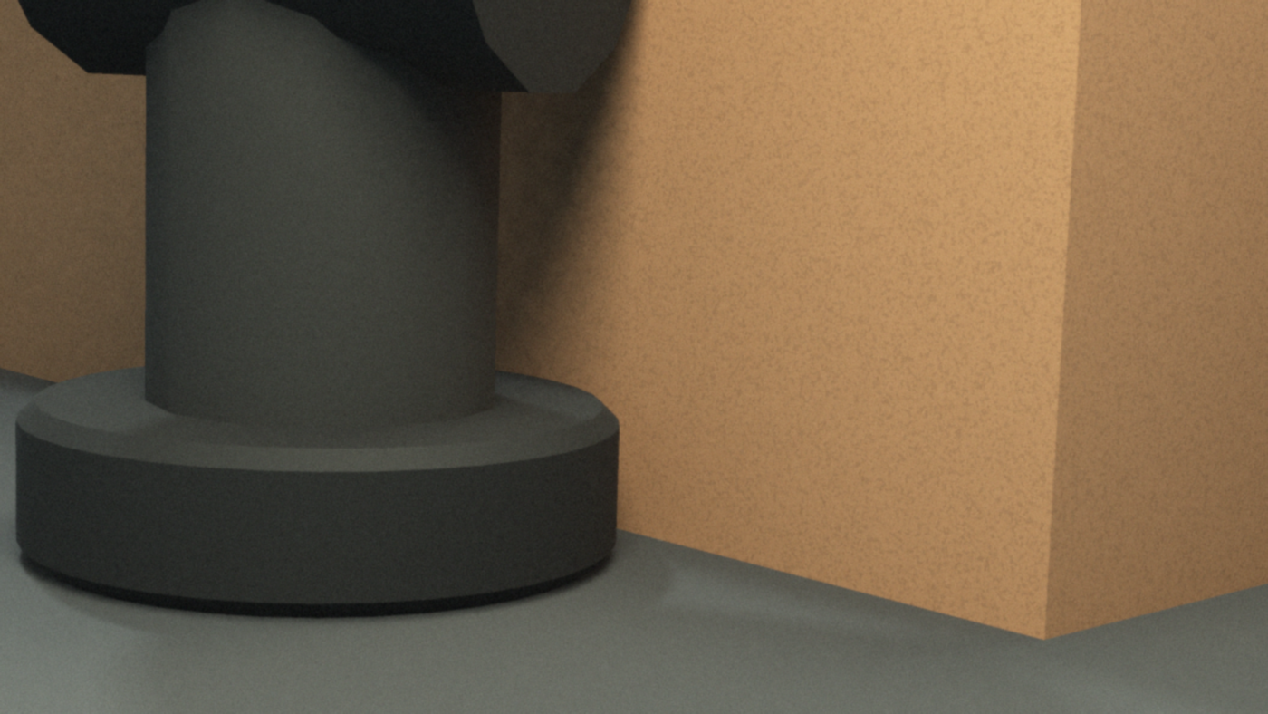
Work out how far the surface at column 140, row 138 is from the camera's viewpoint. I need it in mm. 712 mm
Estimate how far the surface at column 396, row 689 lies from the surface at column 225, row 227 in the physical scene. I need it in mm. 117 mm
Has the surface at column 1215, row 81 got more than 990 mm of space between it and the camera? No
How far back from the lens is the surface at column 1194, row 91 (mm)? 484 mm
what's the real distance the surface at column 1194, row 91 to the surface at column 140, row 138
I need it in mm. 353 mm
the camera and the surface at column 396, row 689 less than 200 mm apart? No
